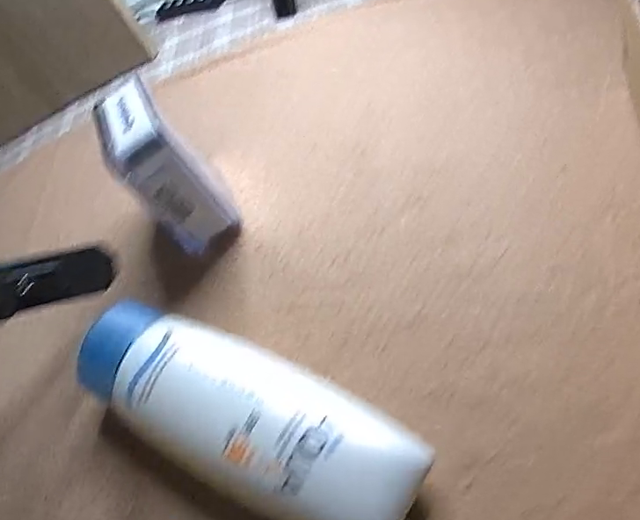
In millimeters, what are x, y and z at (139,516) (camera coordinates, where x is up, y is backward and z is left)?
(-98, -187, 70)

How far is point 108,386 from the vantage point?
0.187 metres

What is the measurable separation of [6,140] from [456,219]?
0.420m

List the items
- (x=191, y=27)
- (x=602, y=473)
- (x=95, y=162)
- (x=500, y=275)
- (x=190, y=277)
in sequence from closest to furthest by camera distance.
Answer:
(x=602, y=473), (x=500, y=275), (x=190, y=277), (x=95, y=162), (x=191, y=27)

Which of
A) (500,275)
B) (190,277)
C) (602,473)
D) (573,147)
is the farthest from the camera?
(190,277)

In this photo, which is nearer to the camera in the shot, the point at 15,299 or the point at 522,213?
the point at 15,299

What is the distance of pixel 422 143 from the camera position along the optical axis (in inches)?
9.65

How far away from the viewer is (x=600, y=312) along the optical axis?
0.173 metres

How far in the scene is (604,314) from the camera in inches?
6.80

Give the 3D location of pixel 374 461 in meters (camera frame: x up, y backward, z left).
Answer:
(-0.053, -0.140, -0.015)

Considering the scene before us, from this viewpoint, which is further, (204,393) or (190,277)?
(190,277)

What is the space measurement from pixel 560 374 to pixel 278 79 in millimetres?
230

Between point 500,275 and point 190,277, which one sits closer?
point 500,275

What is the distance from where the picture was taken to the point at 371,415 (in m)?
0.152

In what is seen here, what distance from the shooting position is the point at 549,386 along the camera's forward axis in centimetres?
16.5

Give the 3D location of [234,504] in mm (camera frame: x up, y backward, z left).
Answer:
(-86, -178, 30)

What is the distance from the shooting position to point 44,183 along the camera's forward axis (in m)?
0.366

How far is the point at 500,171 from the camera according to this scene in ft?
0.727

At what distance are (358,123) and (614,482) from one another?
195 mm

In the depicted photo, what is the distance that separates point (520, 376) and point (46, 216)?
1.010 feet

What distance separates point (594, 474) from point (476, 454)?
0.130ft

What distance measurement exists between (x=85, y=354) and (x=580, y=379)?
17.9 cm

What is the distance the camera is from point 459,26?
0.290 meters
